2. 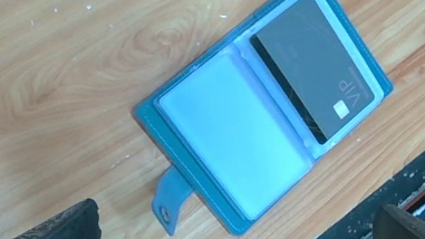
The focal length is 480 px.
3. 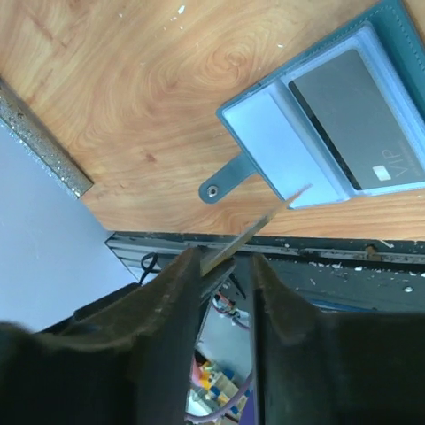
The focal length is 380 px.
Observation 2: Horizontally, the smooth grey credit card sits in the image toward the right.
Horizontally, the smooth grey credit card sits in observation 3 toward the right.
